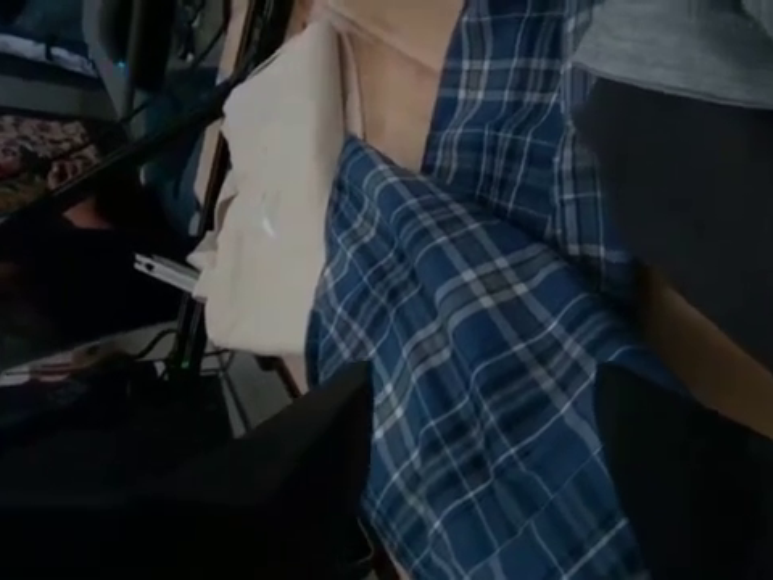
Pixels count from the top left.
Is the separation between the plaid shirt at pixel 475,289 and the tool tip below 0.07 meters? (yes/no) no
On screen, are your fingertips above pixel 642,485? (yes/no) yes
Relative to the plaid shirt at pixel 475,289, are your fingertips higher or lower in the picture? lower
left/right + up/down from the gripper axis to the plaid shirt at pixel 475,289 0.009 meters right and 0.033 meters down
